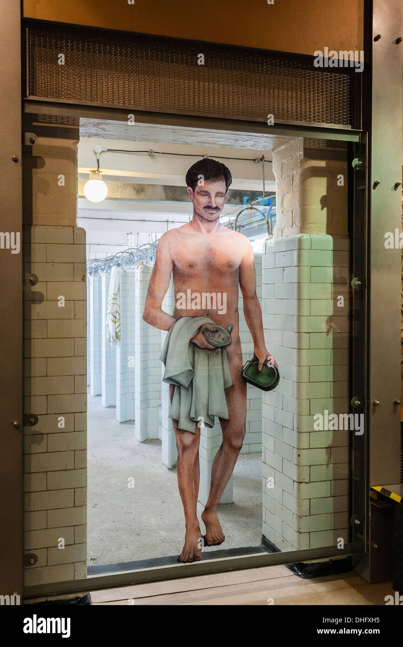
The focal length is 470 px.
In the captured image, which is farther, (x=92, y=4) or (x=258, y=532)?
(x=258, y=532)

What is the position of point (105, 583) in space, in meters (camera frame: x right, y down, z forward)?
(-0.43, 1.17, 2.13)

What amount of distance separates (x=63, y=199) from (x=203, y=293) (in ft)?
2.53

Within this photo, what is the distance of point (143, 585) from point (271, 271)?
5.74 feet

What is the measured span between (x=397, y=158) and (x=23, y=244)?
191 cm

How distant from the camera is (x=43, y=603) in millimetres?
2141

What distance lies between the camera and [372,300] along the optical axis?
245 cm

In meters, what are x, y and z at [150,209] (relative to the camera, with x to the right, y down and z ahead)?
(-0.26, -0.57, 2.35)

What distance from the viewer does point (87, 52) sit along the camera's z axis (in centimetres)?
208

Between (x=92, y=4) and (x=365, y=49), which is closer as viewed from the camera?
(x=92, y=4)

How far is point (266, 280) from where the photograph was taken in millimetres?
2480

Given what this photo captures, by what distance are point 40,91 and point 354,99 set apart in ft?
5.07

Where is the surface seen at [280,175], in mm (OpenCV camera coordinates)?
(424, -794, 2537)

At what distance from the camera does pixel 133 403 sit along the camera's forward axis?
245 cm

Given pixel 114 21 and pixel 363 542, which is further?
pixel 363 542

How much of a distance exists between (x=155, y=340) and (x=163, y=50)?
133 cm

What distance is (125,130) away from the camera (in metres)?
2.21

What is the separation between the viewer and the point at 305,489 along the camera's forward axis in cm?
248

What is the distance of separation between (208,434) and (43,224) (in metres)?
1.25

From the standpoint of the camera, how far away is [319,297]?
8.07ft

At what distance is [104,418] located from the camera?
2271 mm
